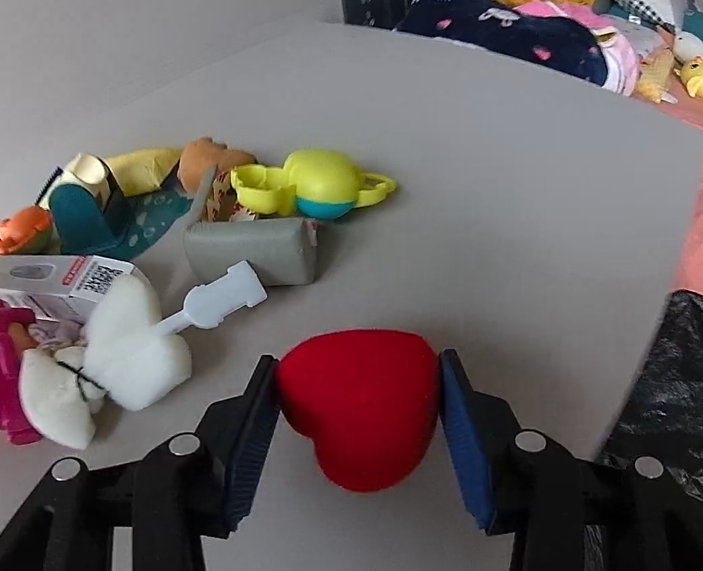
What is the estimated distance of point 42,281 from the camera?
16.4cm

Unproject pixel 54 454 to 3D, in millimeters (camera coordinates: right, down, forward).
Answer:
(-127, 74, 132)

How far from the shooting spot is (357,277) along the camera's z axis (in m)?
0.178

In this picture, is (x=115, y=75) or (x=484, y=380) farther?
(x=115, y=75)

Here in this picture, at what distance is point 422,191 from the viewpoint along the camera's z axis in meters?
0.212

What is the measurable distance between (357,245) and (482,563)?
0.143 metres

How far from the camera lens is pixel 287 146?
0.850ft

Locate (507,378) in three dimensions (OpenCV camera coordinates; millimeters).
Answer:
(56, 34, 139)

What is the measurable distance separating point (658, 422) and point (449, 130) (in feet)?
1.038

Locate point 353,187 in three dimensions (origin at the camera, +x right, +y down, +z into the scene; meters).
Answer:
(0.001, -0.044, 0.181)

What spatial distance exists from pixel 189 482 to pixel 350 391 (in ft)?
0.159

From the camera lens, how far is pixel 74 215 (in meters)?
0.196

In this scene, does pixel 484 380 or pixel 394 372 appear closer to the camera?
pixel 394 372

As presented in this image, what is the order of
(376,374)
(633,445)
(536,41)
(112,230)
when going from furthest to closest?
(536,41)
(633,445)
(112,230)
(376,374)

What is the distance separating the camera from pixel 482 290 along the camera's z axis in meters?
0.166

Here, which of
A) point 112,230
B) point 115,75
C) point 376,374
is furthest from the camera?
point 115,75

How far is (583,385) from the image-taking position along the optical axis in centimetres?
13.2

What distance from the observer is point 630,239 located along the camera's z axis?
0.566ft

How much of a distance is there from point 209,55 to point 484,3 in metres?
0.375

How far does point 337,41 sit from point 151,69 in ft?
0.705

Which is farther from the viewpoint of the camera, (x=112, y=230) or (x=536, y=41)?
(x=536, y=41)

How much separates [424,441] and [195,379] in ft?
0.312

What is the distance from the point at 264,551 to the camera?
11.0cm
